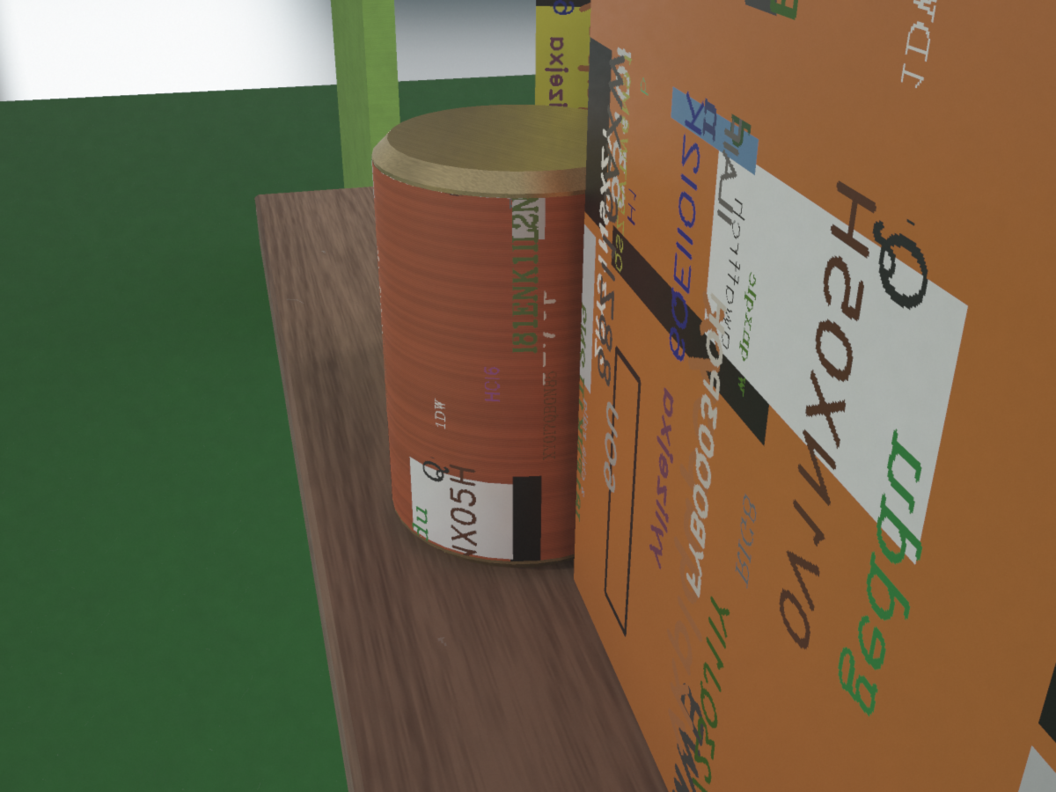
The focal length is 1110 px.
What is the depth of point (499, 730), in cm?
24.9
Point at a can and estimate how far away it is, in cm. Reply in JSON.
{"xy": [484, 326], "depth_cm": 26.6}
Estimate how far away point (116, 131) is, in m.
3.828
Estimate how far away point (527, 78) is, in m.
4.632
